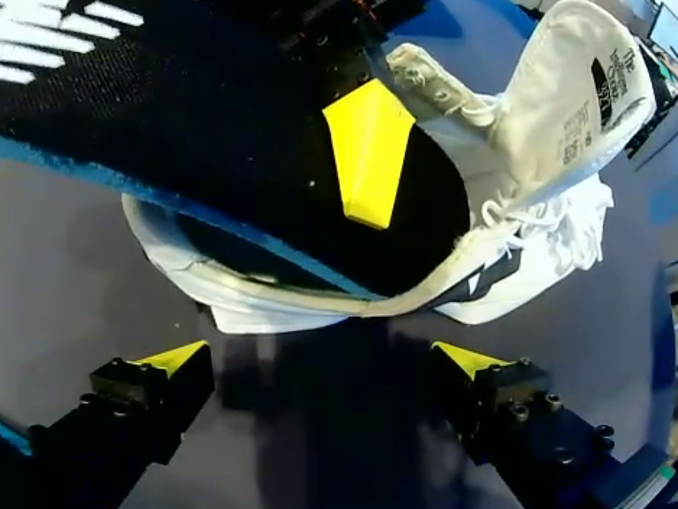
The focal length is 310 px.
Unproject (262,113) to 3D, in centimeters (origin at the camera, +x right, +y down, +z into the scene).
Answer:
(-1.8, -3.3, 6.5)

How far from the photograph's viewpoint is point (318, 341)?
0.594 ft

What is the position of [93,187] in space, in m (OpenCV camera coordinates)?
(-0.222, -0.057, 0.206)

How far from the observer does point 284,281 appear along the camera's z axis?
4.37 inches

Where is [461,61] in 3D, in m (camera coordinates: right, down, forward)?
(0.135, -0.202, 0.261)

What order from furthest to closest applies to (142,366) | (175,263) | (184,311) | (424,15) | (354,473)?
1. (424,15)
2. (184,311)
3. (354,473)
4. (175,263)
5. (142,366)

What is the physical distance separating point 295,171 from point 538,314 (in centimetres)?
20.6

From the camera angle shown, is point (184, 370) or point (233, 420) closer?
point (184, 370)

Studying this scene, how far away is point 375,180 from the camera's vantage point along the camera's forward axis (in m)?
0.083

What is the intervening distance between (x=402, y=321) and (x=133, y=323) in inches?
7.22

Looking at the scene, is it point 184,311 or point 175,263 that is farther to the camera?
point 184,311

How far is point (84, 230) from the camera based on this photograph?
0.194 metres

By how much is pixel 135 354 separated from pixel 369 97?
211mm

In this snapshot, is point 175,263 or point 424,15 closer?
point 175,263

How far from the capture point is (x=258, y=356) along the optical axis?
0.177m

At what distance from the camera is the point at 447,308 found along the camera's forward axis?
0.173 metres

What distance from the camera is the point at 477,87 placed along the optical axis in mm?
249

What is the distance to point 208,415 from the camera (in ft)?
0.535

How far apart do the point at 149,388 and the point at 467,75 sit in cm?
34.0

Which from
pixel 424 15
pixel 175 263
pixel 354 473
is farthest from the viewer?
pixel 424 15

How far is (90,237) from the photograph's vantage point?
0.193 metres

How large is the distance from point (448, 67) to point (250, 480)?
39.0 centimetres
